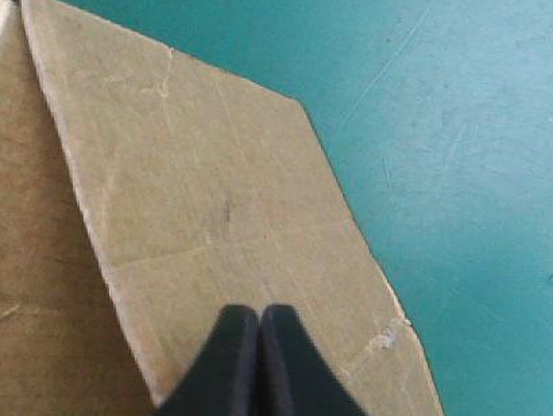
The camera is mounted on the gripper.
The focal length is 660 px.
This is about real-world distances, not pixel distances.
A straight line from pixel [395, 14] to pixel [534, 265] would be 4.6 in long.
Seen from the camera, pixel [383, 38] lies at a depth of 11.3 in.
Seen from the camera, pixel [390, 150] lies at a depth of 11.2 in.
